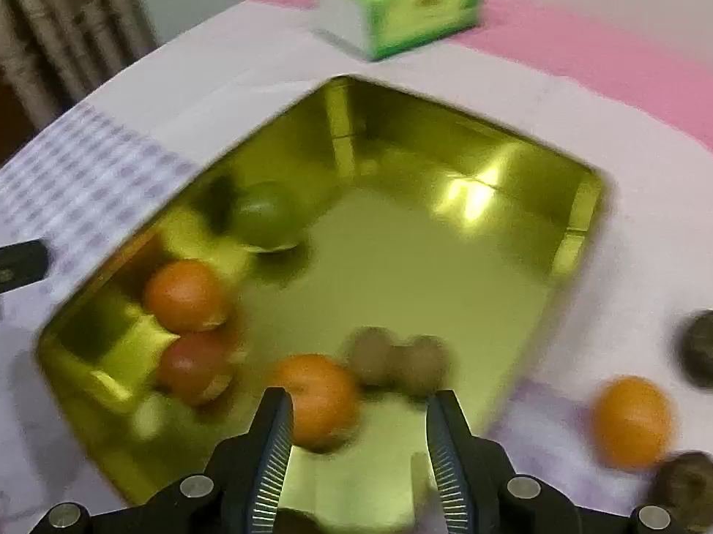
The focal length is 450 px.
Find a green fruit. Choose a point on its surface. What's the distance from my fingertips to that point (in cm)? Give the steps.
Where the fingertips would meet: pixel (360, 409), depth ≈ 12.9 cm
Green fruit: pixel (267, 220), depth ≈ 22.3 cm
Ahead = object depth - fingertip depth = 22.3 - 12.9 = 9.4 cm
Right of the fingertips ≈ -4.6 cm
Down from the fingertips ≈ -6.9 cm
Distance = √(ahead² + right² + down²) = √(9.4² + (-4.6)² + (-6.9)²) = 12.5 cm
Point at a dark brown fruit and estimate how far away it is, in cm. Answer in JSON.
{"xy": [690, 484], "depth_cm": 13.0}
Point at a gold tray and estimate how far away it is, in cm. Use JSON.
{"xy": [450, 227], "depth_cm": 24.1}
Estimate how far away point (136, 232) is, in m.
0.202
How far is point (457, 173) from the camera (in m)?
0.261
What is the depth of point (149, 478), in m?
0.182
